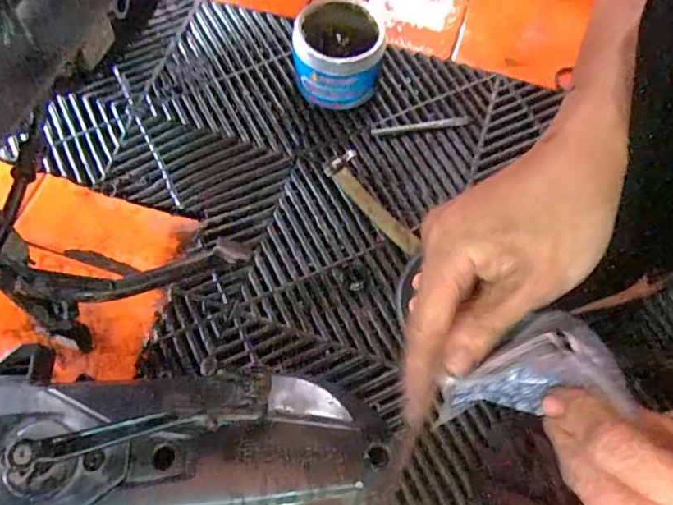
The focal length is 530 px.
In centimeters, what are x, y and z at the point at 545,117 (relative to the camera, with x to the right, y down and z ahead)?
(25.0, -16.2, 66.0)

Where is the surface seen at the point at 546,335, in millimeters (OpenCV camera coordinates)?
(114, 45, 291)

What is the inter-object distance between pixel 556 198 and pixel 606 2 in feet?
0.492

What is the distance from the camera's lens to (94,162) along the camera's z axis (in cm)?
61.9

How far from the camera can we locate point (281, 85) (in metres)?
0.670

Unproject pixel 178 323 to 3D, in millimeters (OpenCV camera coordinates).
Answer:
(-156, 71, 516)

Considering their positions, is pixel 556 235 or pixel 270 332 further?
pixel 270 332

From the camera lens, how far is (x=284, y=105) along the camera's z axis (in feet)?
2.152

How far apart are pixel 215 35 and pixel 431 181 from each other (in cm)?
34.0

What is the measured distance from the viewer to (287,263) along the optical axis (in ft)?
1.839

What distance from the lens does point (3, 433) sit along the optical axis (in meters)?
0.403

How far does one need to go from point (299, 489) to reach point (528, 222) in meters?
0.265

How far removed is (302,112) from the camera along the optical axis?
652mm

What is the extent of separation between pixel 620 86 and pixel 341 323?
33.6cm

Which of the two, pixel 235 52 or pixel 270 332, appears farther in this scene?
pixel 235 52

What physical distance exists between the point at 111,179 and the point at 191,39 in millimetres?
221

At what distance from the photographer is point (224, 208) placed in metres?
0.582

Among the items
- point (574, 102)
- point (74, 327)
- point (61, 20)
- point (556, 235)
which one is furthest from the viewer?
point (74, 327)

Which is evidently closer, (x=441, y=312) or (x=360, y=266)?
(x=441, y=312)

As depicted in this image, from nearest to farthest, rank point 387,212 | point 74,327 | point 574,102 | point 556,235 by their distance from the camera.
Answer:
point 556,235 → point 574,102 → point 74,327 → point 387,212

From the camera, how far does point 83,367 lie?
1.616 feet

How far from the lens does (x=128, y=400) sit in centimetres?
42.6

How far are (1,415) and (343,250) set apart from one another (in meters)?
0.348
